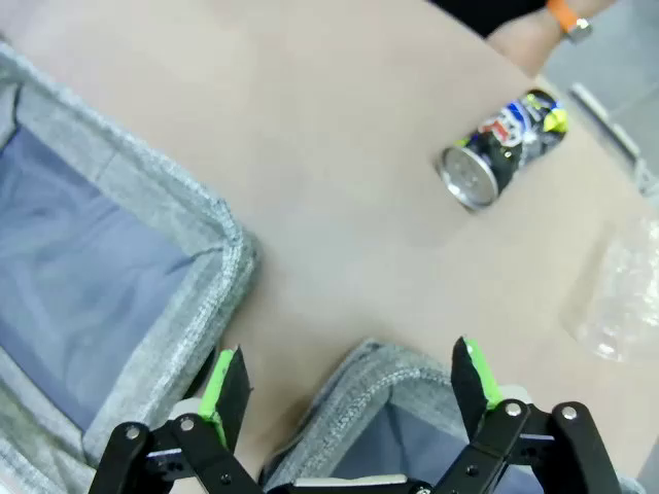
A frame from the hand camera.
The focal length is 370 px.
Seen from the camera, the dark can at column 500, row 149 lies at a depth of 22.9cm.
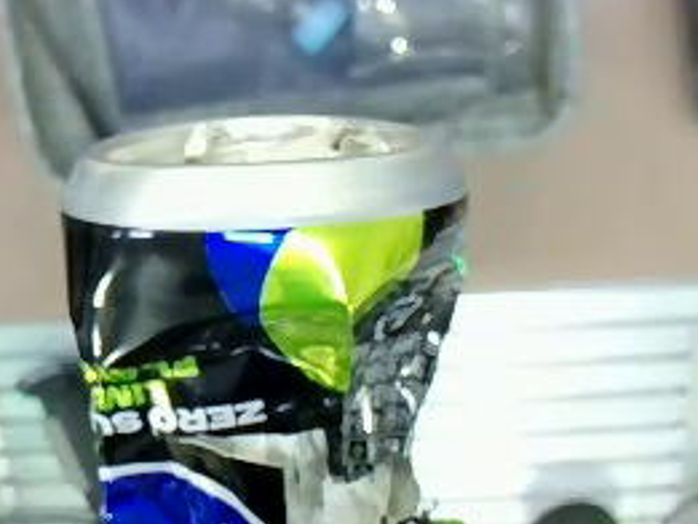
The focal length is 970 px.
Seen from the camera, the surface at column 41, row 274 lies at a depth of 59.3cm.
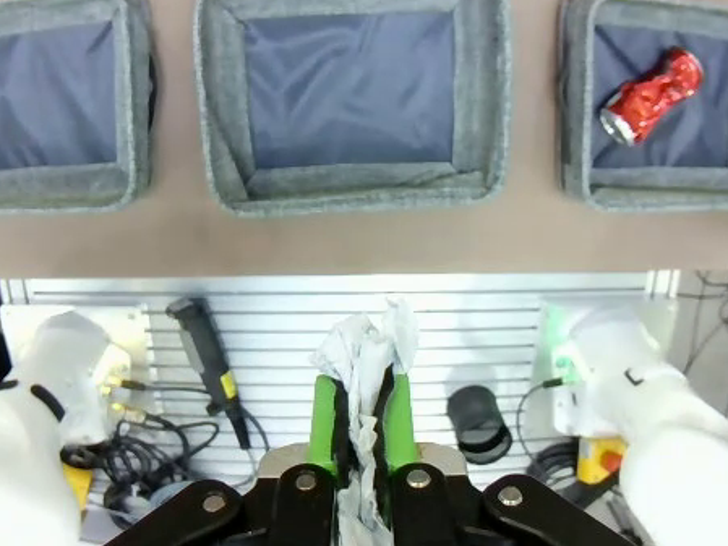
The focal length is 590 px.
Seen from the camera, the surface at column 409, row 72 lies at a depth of 57.9cm.
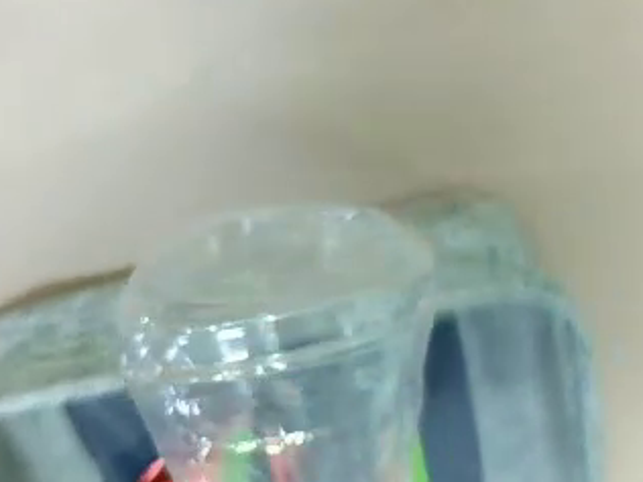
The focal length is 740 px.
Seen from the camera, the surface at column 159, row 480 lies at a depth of 34.7cm.
